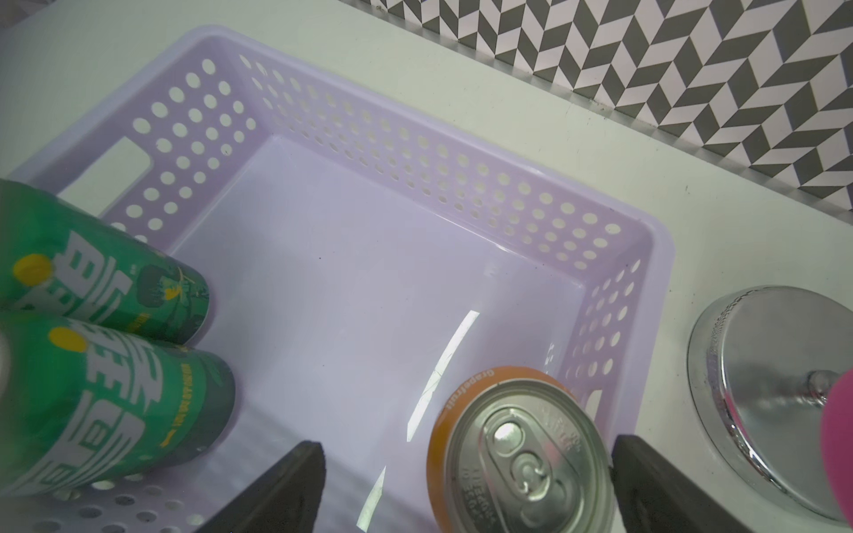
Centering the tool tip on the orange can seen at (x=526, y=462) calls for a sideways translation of 2.1 cm to the right.
